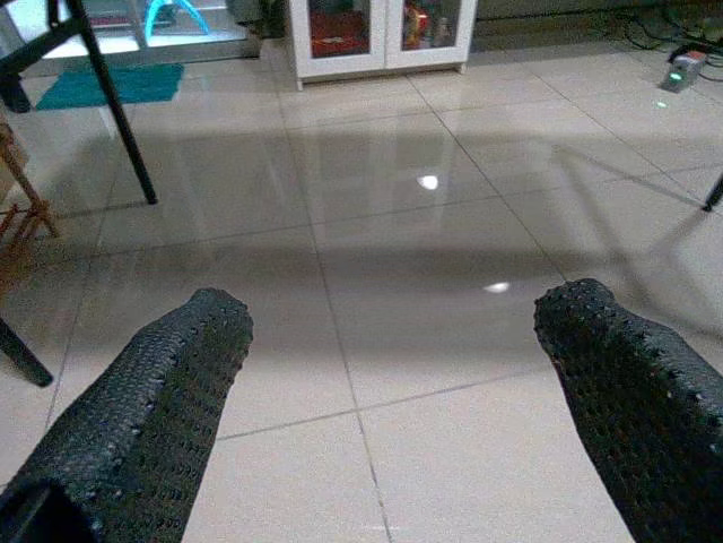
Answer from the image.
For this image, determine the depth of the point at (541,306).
0.100 metres or so.
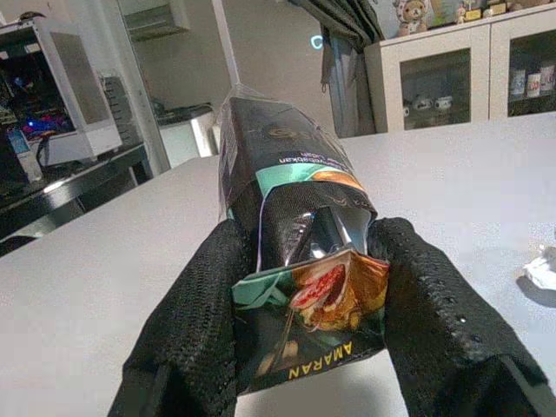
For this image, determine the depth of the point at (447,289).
0.066 metres or so.
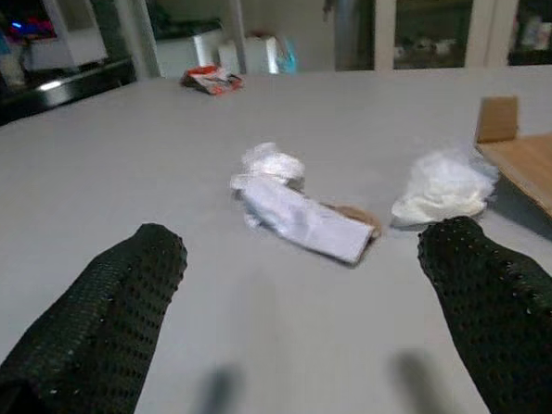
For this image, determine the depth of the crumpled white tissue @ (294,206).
0.235 metres or so.
